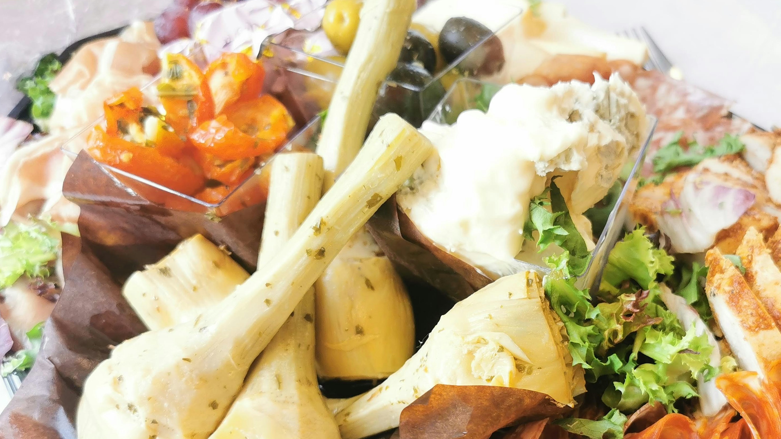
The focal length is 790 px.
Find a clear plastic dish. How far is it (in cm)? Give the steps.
Pixel: (393, 92)
Edge pixels: (281, 67), (501, 39)
Apparent size = √((501 − 281)² + (67 − 39)²) = 222 px
Actual size ≈ 7.9 cm
Distance = focal length × actual size ÷ apparent size = 790 × 7.9 ÷ 222 = 28.1 cm
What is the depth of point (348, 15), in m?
0.278
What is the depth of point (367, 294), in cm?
21.9
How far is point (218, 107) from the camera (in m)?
0.262
